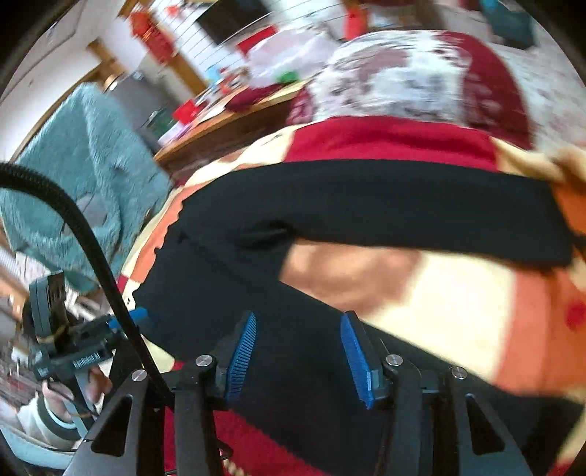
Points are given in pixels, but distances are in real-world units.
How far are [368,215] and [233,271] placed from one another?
0.445ft

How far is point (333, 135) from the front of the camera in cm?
28.8

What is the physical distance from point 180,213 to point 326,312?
0.353 metres

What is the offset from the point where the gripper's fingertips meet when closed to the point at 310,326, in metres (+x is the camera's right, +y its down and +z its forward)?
(0.011, 0.013, 0.032)

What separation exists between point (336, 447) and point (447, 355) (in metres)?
0.101

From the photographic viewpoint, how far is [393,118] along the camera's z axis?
0.241 meters

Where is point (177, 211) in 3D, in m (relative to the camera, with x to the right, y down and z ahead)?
(-0.253, -0.104, 0.434)

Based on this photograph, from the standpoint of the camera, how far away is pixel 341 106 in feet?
1.159

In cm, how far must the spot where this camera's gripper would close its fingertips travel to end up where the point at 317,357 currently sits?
4.4

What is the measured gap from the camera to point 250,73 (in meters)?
0.638

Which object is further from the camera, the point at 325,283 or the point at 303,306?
the point at 325,283

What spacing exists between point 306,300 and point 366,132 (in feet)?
0.793

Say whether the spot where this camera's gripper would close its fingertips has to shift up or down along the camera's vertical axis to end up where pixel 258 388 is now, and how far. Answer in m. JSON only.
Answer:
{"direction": "down", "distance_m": 0.065}

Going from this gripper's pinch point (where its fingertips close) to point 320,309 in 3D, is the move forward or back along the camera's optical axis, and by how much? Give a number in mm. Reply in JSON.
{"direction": "forward", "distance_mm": 34}

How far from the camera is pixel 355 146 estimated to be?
0.273 meters

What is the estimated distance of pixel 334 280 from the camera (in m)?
0.192

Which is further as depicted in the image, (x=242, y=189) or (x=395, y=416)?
(x=242, y=189)

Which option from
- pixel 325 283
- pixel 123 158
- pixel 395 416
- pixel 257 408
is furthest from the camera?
pixel 123 158

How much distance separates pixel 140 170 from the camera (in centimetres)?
42.2

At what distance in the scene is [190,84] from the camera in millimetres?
1883

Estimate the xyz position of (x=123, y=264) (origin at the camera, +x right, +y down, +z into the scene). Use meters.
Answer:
(-0.412, 0.013, 0.431)

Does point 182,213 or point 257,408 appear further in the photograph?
point 182,213

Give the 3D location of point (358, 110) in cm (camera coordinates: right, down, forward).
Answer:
(11.7, -27.3, 33.7)

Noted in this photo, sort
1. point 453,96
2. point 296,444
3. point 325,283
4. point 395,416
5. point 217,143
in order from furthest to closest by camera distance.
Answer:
point 217,143, point 453,96, point 325,283, point 296,444, point 395,416

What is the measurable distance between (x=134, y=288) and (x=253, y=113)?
68.8 cm

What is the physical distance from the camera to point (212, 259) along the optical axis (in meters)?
0.232

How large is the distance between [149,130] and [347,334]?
191.1cm
